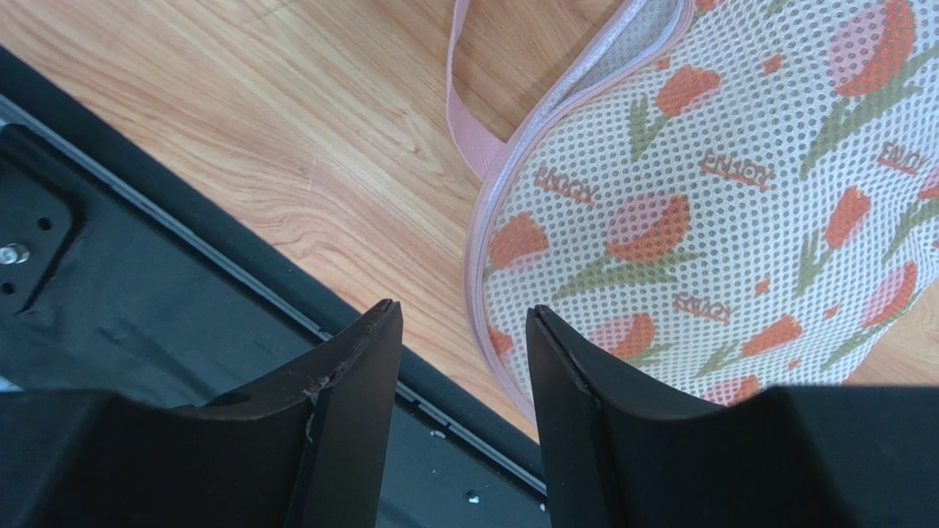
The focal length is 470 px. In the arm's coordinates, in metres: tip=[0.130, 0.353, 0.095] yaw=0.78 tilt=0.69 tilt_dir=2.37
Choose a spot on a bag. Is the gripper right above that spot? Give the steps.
Bag: at (706, 211)
Where the gripper would land: (464, 287)
Offset right in the image ≈ 0.083 m
Offset up in the image ≈ 0.031 m
Image right, in the arm's axes = (cos(yaw), sin(yaw)) = (cos(0.78), sin(0.78)) = (0.711, 0.703)
Image up, in the arm's axes = (-sin(yaw), cos(yaw)) = (-0.703, 0.711)
Move = offset right × image right + offset up × image up = 0.083 × (0.711, 0.703) + 0.031 × (-0.703, 0.711) = (0.037, 0.080) m
Target = tip + move = (0.130, 0.353) + (0.037, 0.080) = (0.167, 0.433) m
Length of the move = √(0.037² + 0.080²) = 0.088 m
Lined up (within 0.02 m)? 0.088 ≥ 0.02, so no
